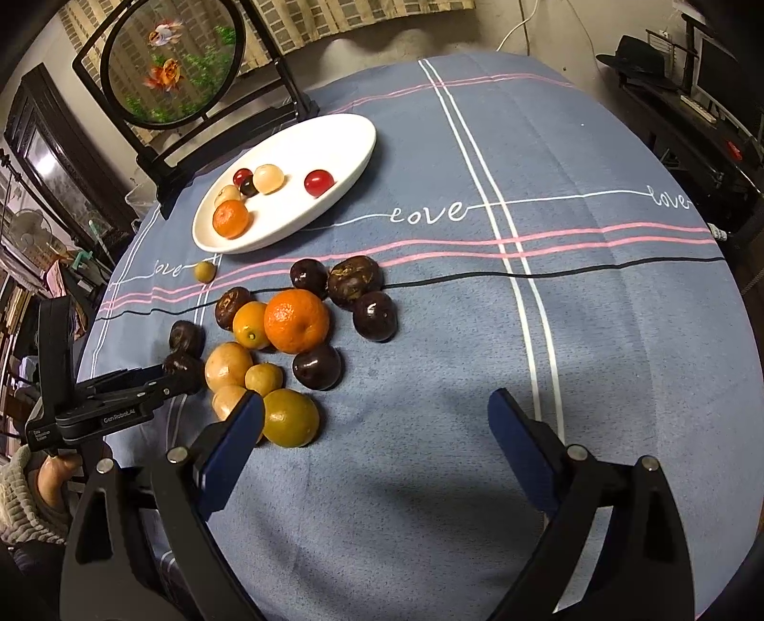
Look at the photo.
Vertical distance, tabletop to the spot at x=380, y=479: 0.0 inches.
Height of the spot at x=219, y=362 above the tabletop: 1.2 inches.
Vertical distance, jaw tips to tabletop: 1.9 inches.
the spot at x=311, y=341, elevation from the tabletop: 0.7 inches.
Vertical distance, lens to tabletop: 6.8 inches.
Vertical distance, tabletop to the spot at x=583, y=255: 0.0 inches.
